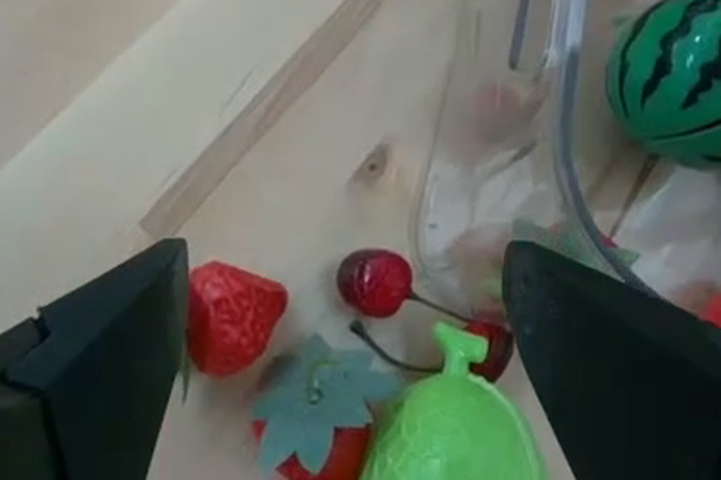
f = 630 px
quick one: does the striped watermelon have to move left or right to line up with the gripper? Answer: Left
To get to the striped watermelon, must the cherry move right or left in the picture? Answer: Right
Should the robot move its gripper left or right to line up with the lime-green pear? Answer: Right
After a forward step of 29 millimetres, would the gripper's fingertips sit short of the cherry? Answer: Yes
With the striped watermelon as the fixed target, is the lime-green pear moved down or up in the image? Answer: Up
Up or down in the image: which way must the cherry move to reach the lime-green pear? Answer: Down
